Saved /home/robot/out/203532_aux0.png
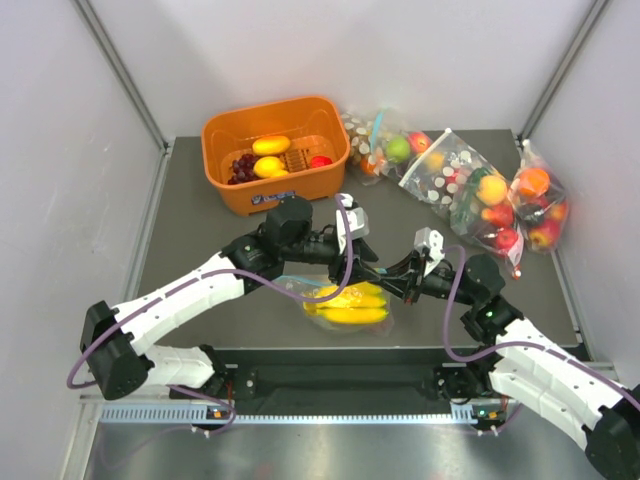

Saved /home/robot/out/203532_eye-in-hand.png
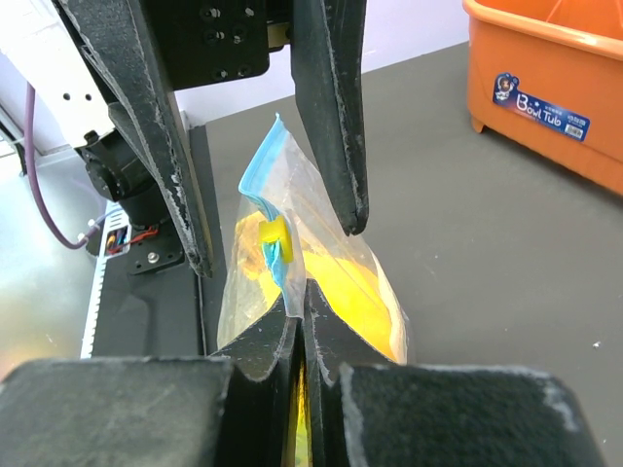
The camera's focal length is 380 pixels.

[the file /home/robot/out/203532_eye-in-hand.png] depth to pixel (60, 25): 36.3 cm
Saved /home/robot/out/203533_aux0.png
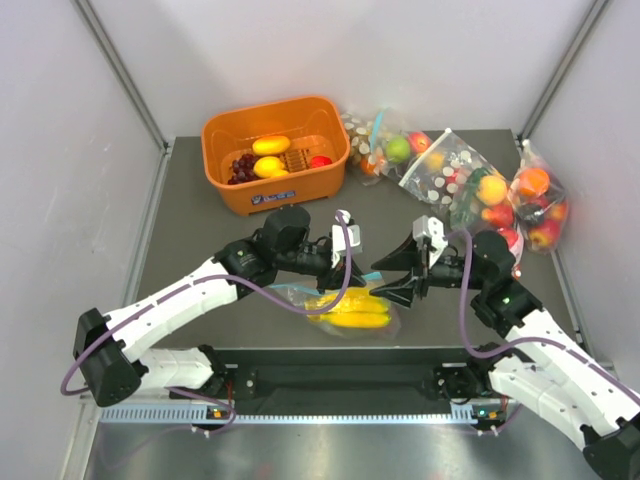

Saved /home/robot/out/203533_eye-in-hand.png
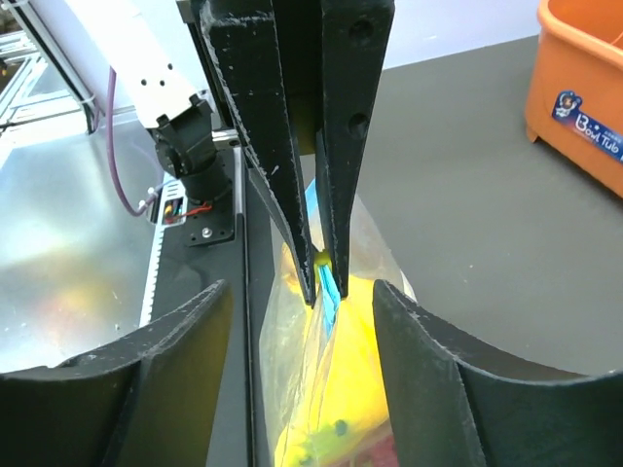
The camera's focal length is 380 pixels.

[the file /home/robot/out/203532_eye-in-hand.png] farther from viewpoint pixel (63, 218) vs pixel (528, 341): pixel (63, 218)
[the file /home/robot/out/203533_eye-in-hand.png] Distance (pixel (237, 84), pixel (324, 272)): 8.2 cm
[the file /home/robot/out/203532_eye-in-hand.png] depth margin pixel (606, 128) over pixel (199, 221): 26.6 cm
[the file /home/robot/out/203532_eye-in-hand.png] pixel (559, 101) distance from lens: 38.9 cm
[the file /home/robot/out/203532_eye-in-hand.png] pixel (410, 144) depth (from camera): 54.7 cm
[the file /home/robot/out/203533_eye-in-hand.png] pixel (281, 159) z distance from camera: 14.1 cm
